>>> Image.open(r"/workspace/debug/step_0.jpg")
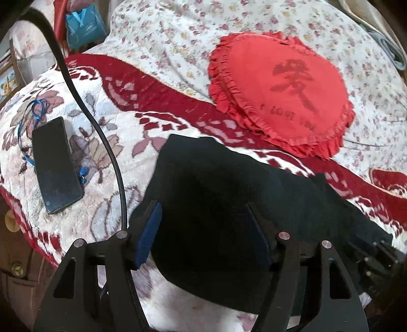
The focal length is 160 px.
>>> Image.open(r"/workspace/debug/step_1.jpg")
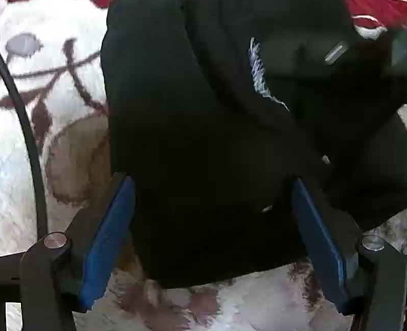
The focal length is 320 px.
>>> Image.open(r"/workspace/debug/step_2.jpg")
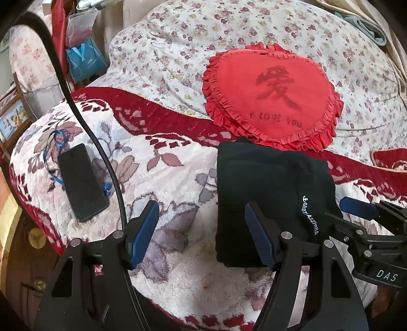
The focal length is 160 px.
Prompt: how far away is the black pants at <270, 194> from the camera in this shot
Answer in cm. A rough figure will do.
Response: 19 centimetres

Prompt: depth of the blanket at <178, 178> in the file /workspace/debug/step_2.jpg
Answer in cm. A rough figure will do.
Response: 27 centimetres

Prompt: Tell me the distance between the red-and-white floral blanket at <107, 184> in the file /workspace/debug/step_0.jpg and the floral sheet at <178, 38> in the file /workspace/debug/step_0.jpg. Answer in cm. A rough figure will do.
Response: 47 centimetres

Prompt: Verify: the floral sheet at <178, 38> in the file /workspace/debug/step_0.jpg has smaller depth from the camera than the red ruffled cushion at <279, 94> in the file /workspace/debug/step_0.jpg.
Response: No

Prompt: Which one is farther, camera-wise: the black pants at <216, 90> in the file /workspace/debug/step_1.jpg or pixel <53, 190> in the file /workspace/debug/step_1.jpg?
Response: Pixel <53, 190> in the file /workspace/debug/step_1.jpg

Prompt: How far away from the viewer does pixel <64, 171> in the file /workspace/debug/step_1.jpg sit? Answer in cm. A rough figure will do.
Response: 17 centimetres

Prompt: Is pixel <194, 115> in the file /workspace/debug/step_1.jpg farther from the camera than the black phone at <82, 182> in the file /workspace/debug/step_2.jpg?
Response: No

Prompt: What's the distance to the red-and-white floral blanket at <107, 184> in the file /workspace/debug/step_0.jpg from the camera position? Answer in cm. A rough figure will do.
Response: 19 centimetres

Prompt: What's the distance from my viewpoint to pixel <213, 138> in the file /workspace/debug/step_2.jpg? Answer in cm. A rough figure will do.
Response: 35 centimetres

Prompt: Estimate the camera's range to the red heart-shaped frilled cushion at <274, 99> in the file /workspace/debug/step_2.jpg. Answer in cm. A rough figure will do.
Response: 32 centimetres

